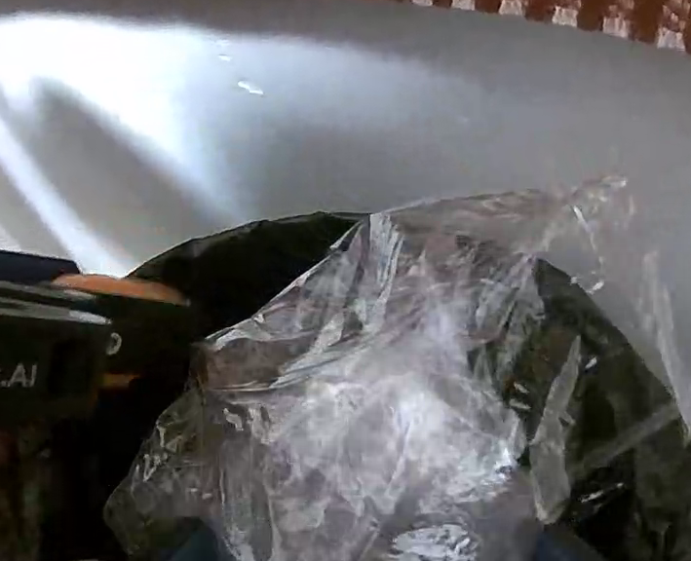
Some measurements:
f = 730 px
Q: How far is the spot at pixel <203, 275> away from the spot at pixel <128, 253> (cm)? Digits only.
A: 32.1
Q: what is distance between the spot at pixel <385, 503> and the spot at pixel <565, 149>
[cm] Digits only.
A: 19.5
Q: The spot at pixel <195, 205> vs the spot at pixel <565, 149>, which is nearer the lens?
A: spot at pixel <565, 149>
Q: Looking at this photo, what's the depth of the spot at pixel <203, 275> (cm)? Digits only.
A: 33.2
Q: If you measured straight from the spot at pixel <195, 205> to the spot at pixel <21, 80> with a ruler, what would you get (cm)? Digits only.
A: 16.1
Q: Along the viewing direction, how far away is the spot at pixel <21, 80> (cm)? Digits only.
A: 47.1
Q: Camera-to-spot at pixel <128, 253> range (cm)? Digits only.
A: 62.6
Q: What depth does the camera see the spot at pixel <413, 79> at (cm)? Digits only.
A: 29.5
